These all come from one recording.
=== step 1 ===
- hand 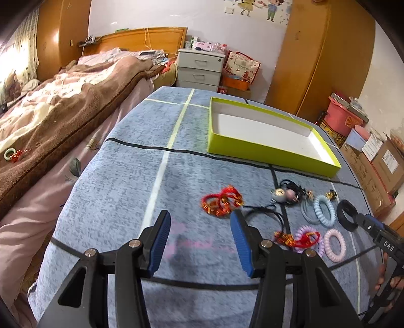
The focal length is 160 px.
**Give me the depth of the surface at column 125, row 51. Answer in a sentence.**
It's 1120 mm away.

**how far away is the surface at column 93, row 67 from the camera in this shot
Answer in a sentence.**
It's about 865 mm away.

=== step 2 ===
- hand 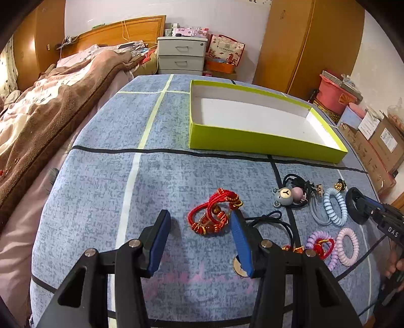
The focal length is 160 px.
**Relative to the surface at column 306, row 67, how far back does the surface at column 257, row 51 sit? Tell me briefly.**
Approximately 553 mm.

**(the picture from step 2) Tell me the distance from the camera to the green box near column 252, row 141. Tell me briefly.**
About 163 mm.

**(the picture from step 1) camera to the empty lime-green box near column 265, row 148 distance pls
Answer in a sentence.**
The camera is 203 mm from the empty lime-green box near column 265, row 148.

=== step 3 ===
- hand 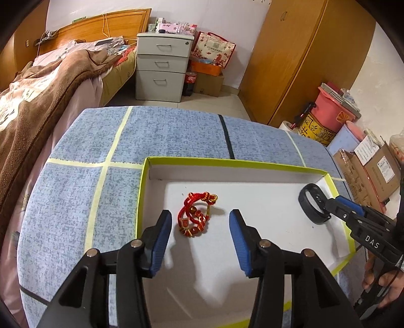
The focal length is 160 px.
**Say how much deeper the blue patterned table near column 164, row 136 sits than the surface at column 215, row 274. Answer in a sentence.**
The blue patterned table near column 164, row 136 is 84 mm farther back.

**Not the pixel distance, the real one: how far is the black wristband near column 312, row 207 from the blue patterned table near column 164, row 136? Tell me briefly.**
221 mm or so.

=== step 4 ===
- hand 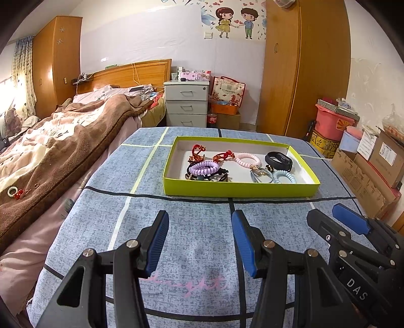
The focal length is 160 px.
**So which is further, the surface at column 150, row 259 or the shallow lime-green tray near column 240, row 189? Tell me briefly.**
The shallow lime-green tray near column 240, row 189.

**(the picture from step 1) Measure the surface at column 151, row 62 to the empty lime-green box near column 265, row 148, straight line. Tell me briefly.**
Close to 1307 mm.

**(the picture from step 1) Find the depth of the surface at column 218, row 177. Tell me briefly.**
Somewhere near 191 mm.

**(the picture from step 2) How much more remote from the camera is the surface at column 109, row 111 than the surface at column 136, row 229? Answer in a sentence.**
The surface at column 109, row 111 sits 96 mm further back.

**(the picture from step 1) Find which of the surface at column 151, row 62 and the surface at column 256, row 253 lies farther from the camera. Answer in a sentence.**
That would be the surface at column 151, row 62.

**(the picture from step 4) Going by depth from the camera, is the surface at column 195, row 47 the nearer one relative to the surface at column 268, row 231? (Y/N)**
N

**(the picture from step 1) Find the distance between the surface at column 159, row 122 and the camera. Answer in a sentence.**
Its depth is about 255 mm.

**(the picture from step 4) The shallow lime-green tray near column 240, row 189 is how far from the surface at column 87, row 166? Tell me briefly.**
Estimated: 525 mm.

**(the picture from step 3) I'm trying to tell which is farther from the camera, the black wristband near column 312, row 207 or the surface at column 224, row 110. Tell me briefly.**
Looks like the surface at column 224, row 110.

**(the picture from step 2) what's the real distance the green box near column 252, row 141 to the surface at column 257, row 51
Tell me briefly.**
1785 mm or so.

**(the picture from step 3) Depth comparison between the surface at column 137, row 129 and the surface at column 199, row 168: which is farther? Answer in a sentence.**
The surface at column 137, row 129 is further.

